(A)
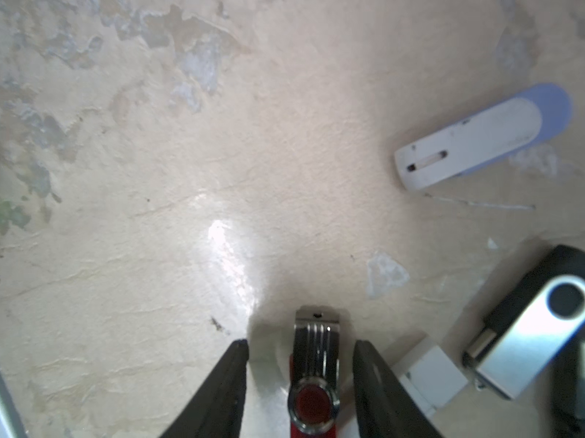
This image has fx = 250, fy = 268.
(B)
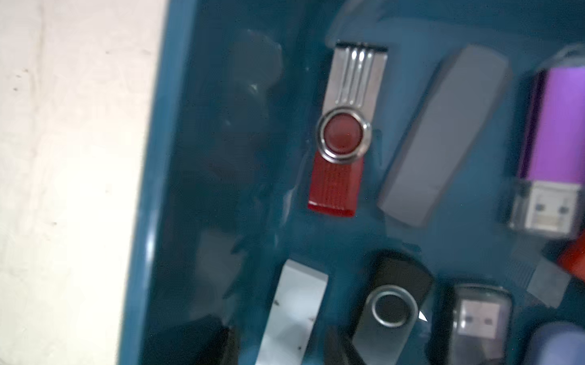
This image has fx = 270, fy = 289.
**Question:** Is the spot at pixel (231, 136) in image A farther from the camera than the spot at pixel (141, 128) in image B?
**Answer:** No

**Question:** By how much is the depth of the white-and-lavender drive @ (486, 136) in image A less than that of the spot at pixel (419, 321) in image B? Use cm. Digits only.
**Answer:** 2

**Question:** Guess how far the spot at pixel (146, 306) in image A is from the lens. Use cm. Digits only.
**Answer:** 11

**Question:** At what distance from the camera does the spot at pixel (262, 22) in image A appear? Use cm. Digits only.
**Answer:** 10

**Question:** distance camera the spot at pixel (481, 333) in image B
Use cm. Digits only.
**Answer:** 10

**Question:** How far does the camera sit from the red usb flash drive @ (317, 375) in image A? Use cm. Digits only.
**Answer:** 9

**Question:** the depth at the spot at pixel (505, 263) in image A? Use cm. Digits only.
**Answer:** 9

